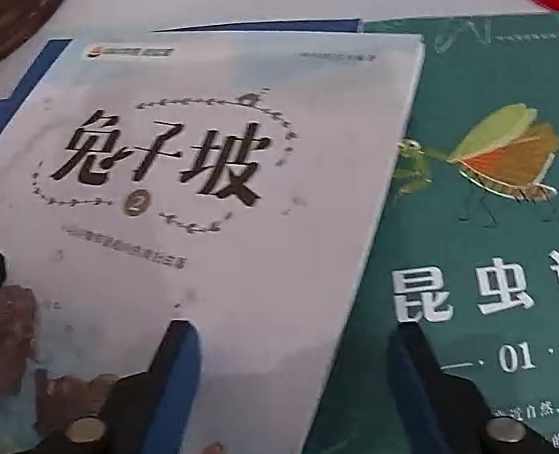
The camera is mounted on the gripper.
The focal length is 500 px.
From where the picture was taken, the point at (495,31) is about 181 mm away.
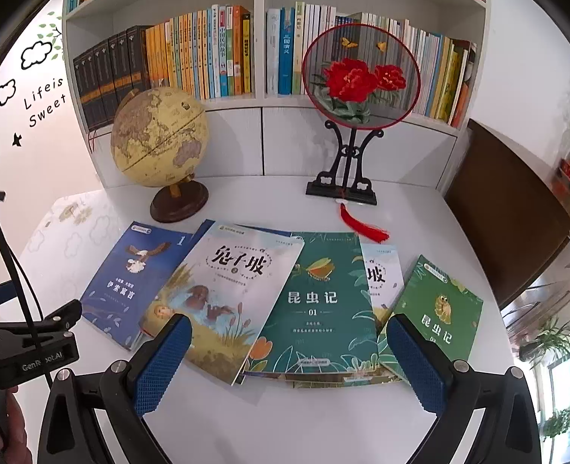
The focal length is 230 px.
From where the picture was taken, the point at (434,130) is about 437 mm away.
